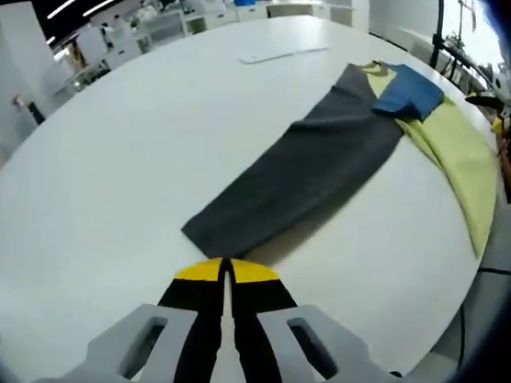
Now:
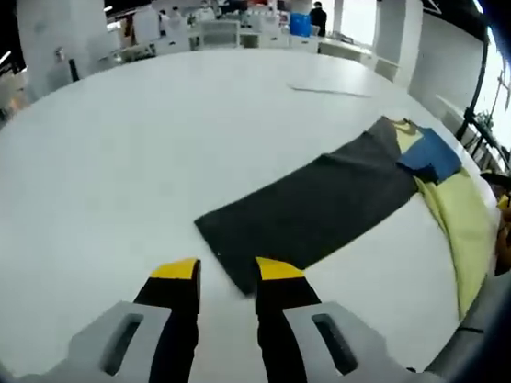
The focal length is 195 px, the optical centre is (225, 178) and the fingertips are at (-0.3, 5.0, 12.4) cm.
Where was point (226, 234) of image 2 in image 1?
[214, 232]
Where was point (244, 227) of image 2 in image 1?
[230, 221]
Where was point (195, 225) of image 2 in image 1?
[182, 232]
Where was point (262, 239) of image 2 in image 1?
[250, 226]
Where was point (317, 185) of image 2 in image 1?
[295, 158]
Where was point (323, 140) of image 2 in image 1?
[290, 108]
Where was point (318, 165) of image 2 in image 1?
[292, 135]
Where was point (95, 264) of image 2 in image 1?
[108, 295]
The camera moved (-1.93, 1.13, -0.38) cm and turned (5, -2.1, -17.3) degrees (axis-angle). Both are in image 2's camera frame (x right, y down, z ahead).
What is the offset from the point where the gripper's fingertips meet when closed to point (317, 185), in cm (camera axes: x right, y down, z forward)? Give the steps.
In image 1: (295, 158)
Lens distortion: too large to triangulate
Estimated depth ~ 21.0 cm
Right of the camera ~ 10.7 cm
Down from the camera ~ 0.7 cm
Offset = (right, down, depth) - fingertips = (10.7, 0.7, 21.0) - (-0.3, 5.0, 12.4) = (11.0, -4.3, 8.6) cm
Is that point where the fingertips would close? no
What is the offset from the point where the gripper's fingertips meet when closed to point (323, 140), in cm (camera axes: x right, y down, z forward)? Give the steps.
In image 1: (290, 108)
Lens distortion: too large to triangulate
Estimated depth ~ 27.0 cm
Right of the camera ~ 15.0 cm
Down from the camera ~ -5.9 cm
Offset = (right, down, depth) - fingertips = (15.0, -5.9, 27.0) - (-0.3, 5.0, 12.4) = (15.3, -10.9, 14.6) cm
Is that point where the fingertips would close? no
